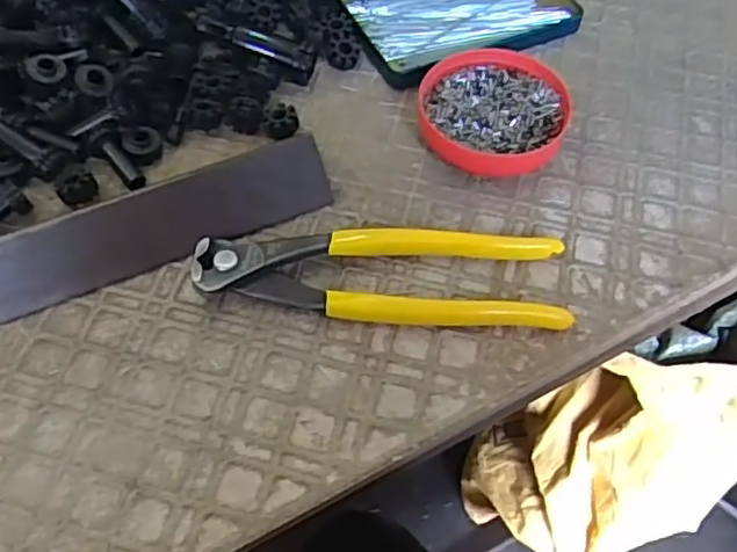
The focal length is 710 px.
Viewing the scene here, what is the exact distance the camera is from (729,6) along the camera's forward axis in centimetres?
45.5

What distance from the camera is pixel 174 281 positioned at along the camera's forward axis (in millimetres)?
328

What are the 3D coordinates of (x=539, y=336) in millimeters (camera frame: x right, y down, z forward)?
(76, 27, 315)

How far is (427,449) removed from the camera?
283 millimetres

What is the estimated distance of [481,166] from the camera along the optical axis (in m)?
0.368

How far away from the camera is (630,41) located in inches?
17.10

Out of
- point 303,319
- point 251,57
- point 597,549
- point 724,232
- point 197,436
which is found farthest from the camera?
point 597,549

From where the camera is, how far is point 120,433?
288 mm

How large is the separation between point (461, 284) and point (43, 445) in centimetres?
19.1

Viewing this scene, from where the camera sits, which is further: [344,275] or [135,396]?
[344,275]

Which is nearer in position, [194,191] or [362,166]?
[194,191]

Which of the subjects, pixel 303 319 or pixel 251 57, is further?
pixel 251 57

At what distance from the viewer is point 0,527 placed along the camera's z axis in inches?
10.54

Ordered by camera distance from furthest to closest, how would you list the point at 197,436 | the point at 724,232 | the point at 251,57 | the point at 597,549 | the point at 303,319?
the point at 597,549 → the point at 251,57 → the point at 724,232 → the point at 303,319 → the point at 197,436

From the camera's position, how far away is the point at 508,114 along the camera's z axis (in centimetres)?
37.9

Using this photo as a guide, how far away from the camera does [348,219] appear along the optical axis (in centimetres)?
35.2

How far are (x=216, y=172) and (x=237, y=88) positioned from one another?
0.074 meters

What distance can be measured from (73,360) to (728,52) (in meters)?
0.405

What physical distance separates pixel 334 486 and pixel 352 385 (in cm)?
4.3

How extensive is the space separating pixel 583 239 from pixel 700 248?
0.056m

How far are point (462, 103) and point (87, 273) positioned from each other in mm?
210

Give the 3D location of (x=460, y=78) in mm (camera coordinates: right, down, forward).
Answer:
(51, -109, 392)

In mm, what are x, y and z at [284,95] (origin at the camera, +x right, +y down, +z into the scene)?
(-47, -101, 398)
